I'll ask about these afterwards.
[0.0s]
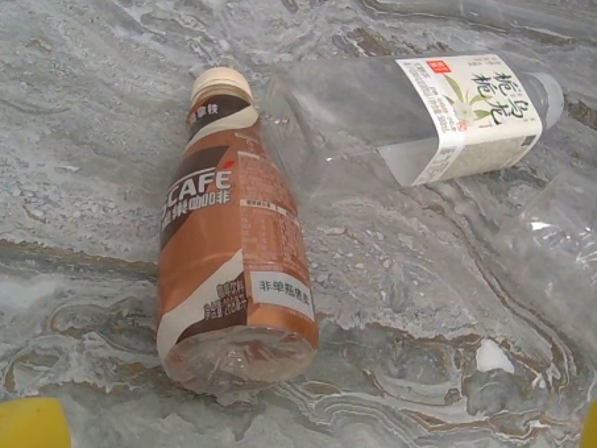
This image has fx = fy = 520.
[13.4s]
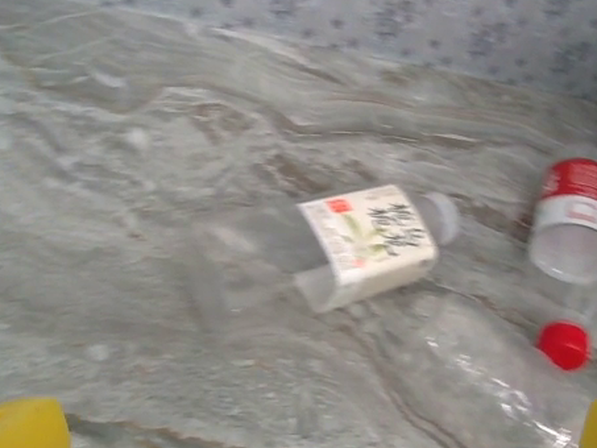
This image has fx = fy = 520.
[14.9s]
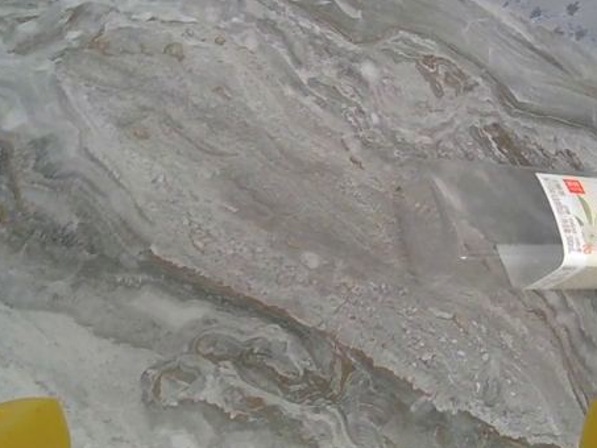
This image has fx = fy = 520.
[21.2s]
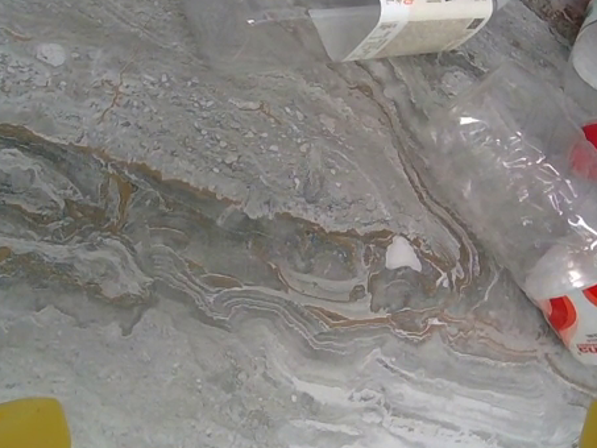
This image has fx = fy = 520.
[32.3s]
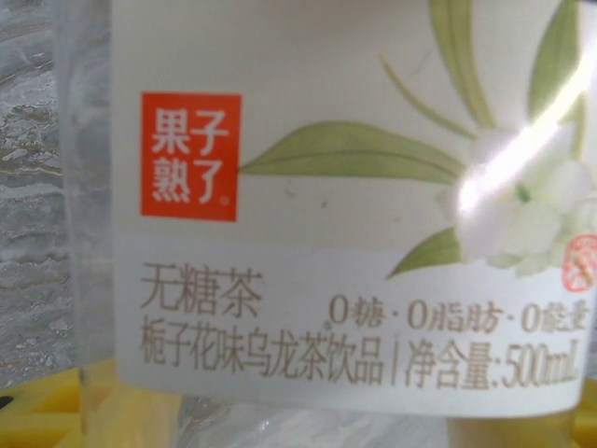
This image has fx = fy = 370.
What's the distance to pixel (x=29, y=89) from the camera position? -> Looks like 12.0 inches.
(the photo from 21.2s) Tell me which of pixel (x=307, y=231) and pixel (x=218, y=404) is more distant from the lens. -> Pixel (x=307, y=231) is deeper.
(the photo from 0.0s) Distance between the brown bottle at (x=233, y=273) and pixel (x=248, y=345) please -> ~1.0 inches
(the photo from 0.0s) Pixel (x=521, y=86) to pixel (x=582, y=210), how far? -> Estimated: 3.8 inches.
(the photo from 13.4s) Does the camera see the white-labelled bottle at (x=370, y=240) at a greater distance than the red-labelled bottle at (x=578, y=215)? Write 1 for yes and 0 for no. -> 0
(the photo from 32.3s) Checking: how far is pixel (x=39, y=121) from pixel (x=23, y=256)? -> roughly 4.7 inches
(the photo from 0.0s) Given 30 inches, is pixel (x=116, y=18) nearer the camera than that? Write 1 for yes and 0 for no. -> 1
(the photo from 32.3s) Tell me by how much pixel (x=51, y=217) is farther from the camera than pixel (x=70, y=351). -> That's about 1.5 inches.
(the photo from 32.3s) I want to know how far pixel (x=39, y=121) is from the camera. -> The camera is 11.4 inches from pixel (x=39, y=121).
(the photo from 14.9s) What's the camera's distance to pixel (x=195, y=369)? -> 9.5 inches or so.
